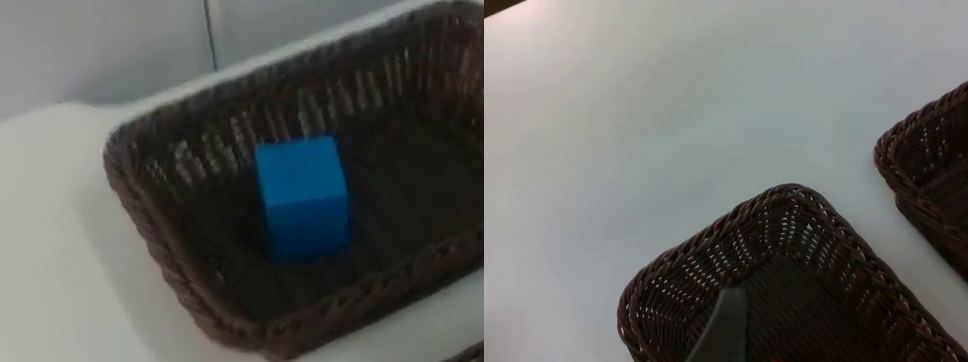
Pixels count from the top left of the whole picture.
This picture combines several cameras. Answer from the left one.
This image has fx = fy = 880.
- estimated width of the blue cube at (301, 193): 5.0 centimetres
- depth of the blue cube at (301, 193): 51.7 centimetres
